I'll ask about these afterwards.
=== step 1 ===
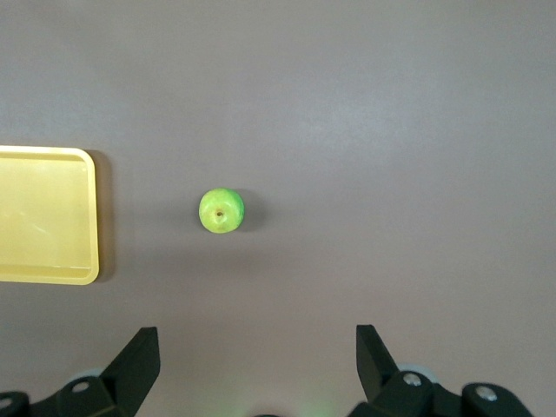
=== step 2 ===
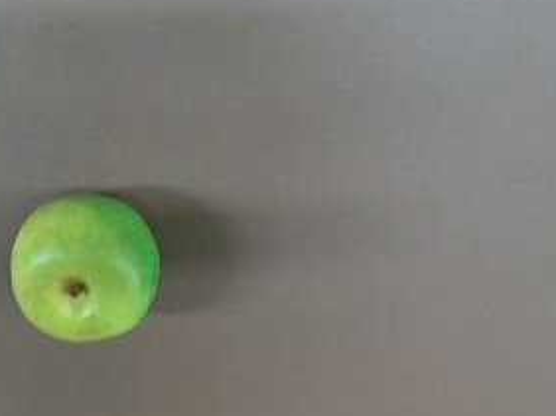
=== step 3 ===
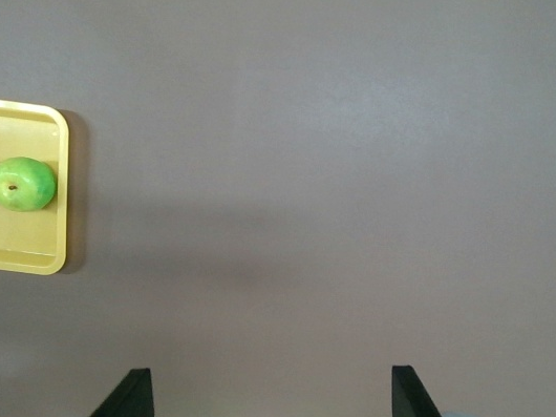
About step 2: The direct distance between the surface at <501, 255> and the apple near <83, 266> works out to 0.243 meters.
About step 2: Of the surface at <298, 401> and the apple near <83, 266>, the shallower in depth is the apple near <83, 266>.
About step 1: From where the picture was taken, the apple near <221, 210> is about 0.581 meters away.
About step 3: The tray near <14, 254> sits 0.683 meters from the camera.
